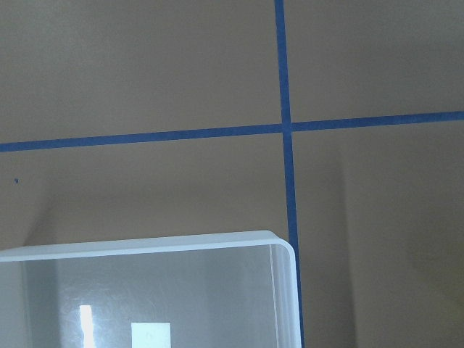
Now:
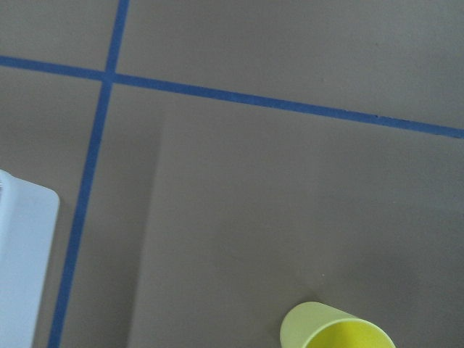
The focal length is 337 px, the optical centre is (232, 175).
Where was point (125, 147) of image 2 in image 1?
[314, 184]
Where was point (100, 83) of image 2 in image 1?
[281, 134]
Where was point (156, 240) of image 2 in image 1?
[358, 255]
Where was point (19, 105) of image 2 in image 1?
[223, 168]
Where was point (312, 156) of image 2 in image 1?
out of view
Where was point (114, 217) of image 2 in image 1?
[319, 242]
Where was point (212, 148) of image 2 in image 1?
[388, 169]
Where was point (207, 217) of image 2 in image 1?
[397, 229]
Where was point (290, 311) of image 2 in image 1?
out of view
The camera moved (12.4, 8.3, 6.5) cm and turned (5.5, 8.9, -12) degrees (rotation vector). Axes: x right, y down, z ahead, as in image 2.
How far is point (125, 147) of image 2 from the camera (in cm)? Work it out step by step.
In image 1: (314, 184)
Lens distortion: small
Without the rotation = (314, 184) rotated by (-5.5, -8.9, 12) degrees = (254, 227)
Disparity in x = 254 − 125 = 129 px
Pixels from centre = 254 − 232 = 22 px
Depth = (focal length × move right − pixels from centre × move ahead) ÷ disparity = (337 × 12.4 − 22 × 6.5) ÷ 129 = (4178.8 − 143) ÷ 129 = 4035.8 ÷ 129 = 31.3 cm
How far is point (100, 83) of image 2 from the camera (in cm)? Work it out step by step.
In image 1: (281, 134)
Lens distortion: small
Without the rotation = (281, 134) rotated by (-5.5, -8.9, 12) degrees = (232, 172)
Disparity in x = 232 − 100 = 132 px
Pixels from centre = 232 − 232 = 0 px
Depth = (focal length × move right − pixels from centre × move ahead) ÷ disparity = (337 × 12.4 − 0 × 6.5) ÷ 132 = (4178.8 − 0) ÷ 132 = 4178.8 ÷ 132 = 31.7 cm
